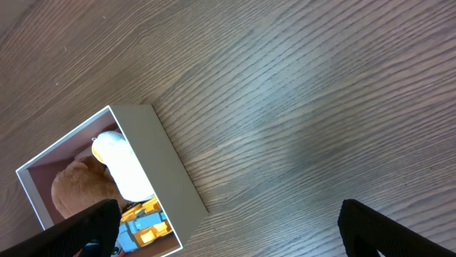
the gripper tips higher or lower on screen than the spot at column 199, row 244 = higher
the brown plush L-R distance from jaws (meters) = 0.20 left
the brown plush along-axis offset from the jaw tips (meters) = 0.19
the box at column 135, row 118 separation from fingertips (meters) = 0.25
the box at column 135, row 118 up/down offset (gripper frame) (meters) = 0.05 down
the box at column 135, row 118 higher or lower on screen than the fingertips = higher
